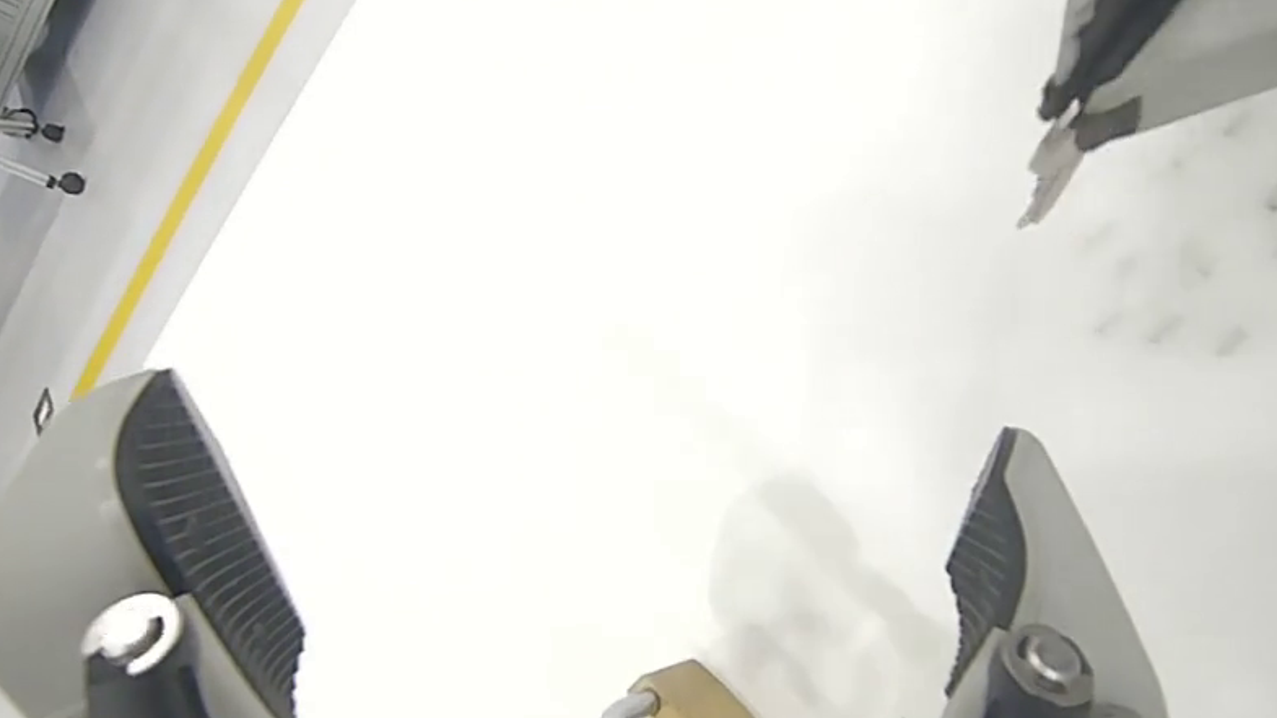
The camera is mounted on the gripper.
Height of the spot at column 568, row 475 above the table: 0.0 cm
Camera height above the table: 22.1 cm
